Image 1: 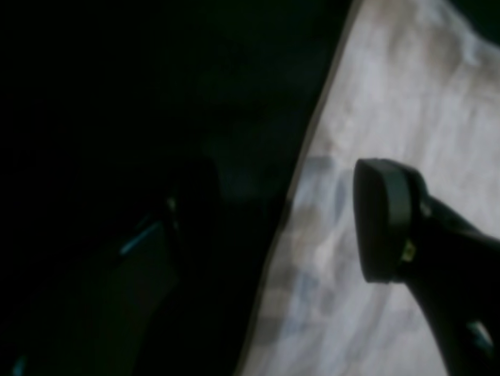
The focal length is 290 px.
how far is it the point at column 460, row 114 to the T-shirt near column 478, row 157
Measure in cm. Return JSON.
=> {"estimate_cm": 2.6}
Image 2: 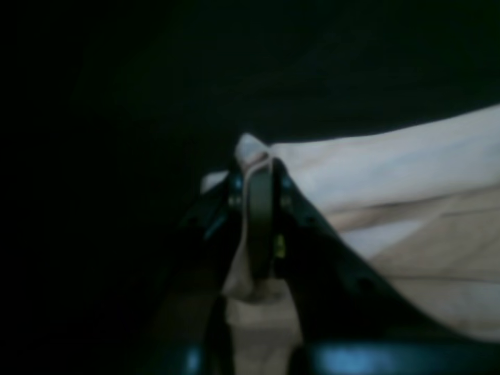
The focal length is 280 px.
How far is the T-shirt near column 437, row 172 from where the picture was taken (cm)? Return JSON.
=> {"estimate_cm": 17.8}
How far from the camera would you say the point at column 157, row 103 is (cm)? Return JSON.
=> {"estimate_cm": 21.4}
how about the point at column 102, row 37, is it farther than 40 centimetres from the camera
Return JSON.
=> {"estimate": false}
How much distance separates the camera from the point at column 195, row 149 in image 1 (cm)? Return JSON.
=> {"estimate_cm": 12.8}
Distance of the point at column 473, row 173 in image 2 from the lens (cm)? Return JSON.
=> {"estimate_cm": 18.1}
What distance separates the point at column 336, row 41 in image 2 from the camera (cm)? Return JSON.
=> {"estimate_cm": 19.8}
